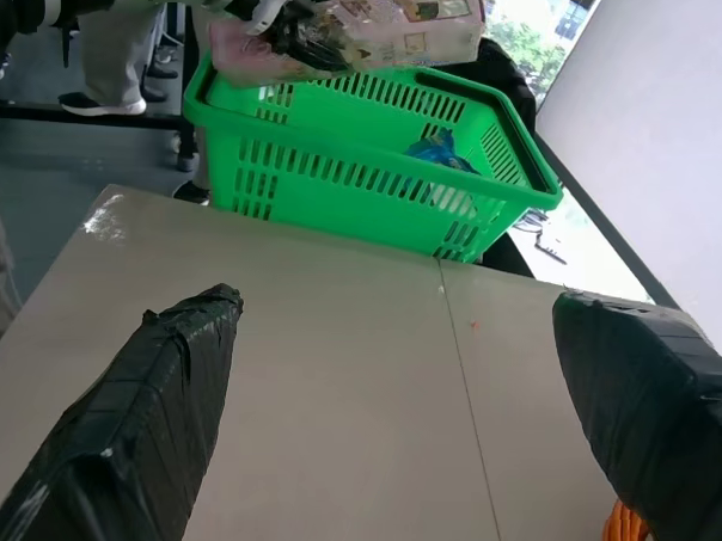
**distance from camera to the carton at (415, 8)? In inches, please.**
~17.0 inches

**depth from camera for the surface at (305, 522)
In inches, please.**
~12.3 inches

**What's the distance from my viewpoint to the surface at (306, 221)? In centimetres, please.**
~54.8 centimetres

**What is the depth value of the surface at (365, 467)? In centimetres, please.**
~35.4 centimetres

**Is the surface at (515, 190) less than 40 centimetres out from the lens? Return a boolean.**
false

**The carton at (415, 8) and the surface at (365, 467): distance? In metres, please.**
~0.401 metres

